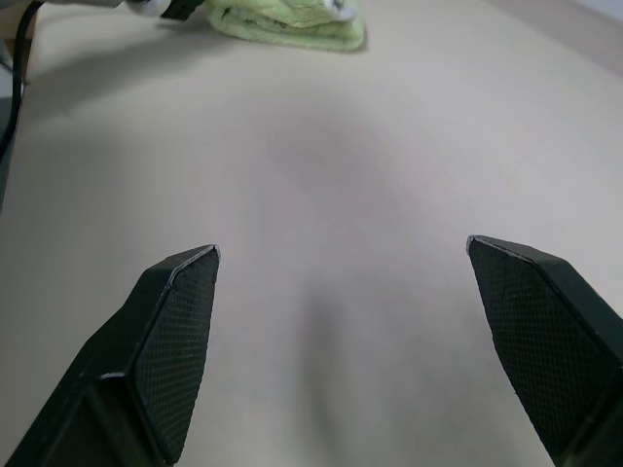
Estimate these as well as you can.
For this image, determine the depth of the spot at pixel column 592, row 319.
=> ~6.1 centimeters
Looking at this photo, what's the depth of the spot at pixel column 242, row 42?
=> ~32.9 centimeters
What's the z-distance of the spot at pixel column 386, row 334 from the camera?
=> ~15.6 centimeters
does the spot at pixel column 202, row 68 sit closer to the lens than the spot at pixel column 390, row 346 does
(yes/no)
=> No
